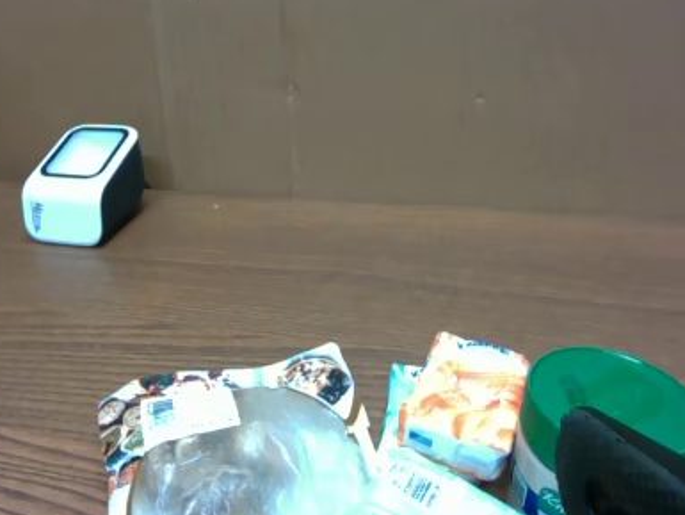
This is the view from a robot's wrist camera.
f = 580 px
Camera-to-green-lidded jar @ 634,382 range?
It's 0.245 metres away.

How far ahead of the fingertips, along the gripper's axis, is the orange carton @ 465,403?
It's 0.152 metres.

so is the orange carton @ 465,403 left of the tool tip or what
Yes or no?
No

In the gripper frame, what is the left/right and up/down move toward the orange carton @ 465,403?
Move 0.090 metres to the right and 0.129 metres down.

